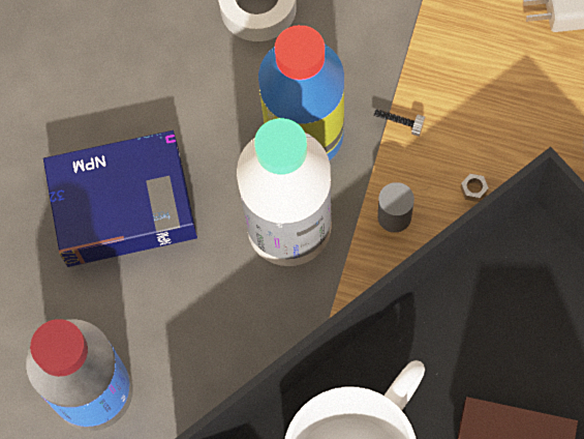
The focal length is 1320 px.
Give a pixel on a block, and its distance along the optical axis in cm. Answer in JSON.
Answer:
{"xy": [515, 434], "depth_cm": 81.9}

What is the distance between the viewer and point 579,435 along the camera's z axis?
2.742 ft

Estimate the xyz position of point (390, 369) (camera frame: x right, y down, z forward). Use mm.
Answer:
(63, 97, 855)

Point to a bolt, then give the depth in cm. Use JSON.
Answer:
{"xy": [403, 120], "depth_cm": 90.8}

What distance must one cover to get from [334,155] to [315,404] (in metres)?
0.205

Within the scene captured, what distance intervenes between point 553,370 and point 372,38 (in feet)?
0.880

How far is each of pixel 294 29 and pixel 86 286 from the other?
226 mm

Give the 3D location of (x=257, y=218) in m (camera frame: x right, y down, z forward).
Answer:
(-0.021, 0.000, 0.816)

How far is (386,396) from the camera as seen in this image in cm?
78.1

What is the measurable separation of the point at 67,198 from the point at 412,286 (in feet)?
0.766

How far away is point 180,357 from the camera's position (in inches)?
34.14

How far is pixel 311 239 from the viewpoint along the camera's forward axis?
0.850 meters

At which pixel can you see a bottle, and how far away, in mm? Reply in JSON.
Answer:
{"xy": [79, 374], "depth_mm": 762}

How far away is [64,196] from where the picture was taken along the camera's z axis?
2.878ft

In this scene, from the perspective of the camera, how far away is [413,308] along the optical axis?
0.868 metres

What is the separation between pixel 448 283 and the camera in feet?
2.865

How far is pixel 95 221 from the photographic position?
87.0cm
